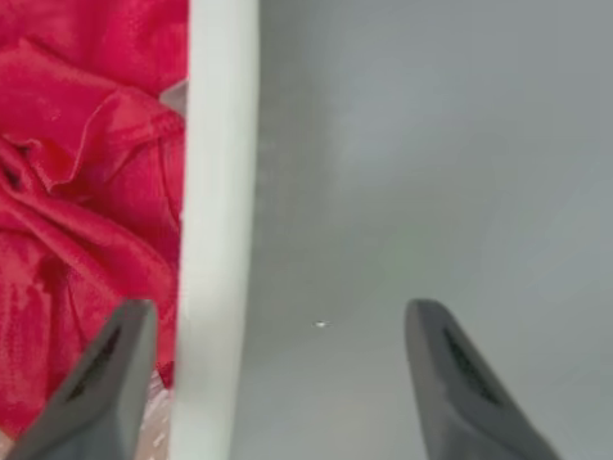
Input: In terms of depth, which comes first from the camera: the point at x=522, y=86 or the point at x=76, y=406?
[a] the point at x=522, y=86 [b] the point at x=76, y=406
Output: [b]
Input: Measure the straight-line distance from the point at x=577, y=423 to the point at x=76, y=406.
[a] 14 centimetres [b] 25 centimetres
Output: [b]
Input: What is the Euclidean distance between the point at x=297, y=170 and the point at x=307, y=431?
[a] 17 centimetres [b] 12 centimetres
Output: [b]
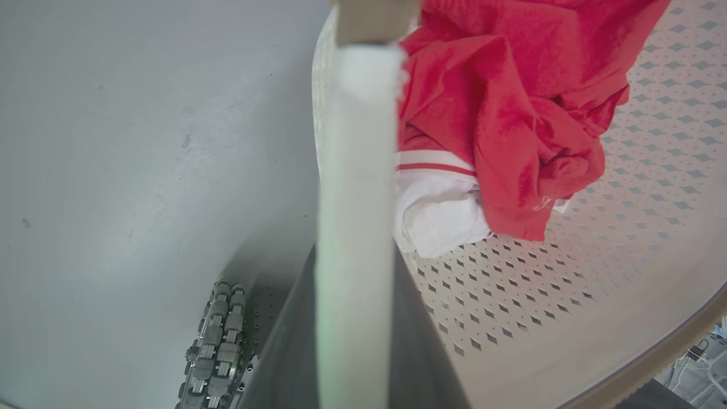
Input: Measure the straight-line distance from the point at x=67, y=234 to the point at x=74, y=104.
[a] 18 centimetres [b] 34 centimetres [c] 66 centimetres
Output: [a]
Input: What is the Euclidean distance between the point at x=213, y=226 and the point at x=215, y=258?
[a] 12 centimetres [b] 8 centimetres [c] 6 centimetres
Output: [c]
